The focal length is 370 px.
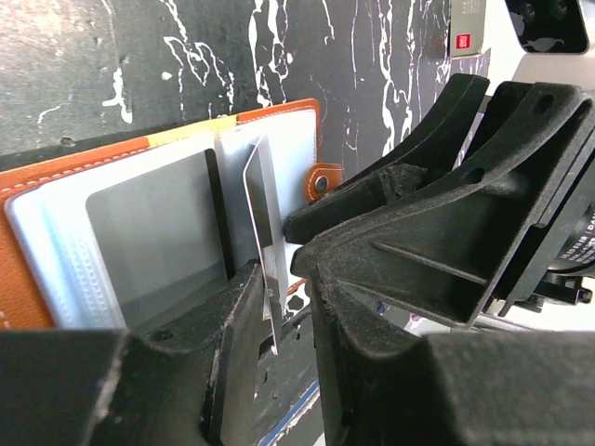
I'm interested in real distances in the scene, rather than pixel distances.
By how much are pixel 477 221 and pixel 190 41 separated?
134mm

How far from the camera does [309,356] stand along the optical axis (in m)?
0.256

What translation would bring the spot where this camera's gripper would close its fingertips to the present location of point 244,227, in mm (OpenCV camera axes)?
(-18, -18, 5)

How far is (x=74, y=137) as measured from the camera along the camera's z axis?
4.15 inches

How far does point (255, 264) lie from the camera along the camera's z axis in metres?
0.140

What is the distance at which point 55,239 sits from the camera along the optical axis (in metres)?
0.097

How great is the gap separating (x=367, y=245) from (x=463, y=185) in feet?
0.144

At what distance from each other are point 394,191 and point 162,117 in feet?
0.376

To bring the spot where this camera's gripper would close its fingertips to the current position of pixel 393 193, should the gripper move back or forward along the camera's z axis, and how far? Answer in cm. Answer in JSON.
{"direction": "forward", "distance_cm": 3.5}

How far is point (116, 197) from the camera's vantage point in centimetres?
10.9

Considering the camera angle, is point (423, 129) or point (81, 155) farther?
point (423, 129)

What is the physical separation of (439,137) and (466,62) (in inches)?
13.32

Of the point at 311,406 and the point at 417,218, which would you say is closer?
the point at 417,218

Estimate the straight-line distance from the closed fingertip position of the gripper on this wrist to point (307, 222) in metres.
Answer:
0.038

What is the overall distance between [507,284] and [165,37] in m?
0.167

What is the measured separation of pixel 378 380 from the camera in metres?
0.047

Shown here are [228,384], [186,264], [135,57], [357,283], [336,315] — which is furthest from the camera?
[357,283]

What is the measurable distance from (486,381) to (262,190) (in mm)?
133

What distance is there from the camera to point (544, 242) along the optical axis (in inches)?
5.73

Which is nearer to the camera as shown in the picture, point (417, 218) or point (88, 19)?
point (88, 19)

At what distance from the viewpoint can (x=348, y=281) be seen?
15.9cm

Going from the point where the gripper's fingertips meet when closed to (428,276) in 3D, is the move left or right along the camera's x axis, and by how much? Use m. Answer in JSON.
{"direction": "right", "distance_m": 0.063}

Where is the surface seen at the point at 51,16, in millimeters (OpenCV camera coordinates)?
(-63, -56, 95)

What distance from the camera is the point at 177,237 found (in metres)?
0.130

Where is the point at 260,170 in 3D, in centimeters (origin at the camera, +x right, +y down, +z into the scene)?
(-1.3, -2.3, 15.4)

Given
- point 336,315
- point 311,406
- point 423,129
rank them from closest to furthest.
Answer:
1. point 336,315
2. point 423,129
3. point 311,406

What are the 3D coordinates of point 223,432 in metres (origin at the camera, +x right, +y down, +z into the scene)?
(-0.014, 0.042, 0.073)
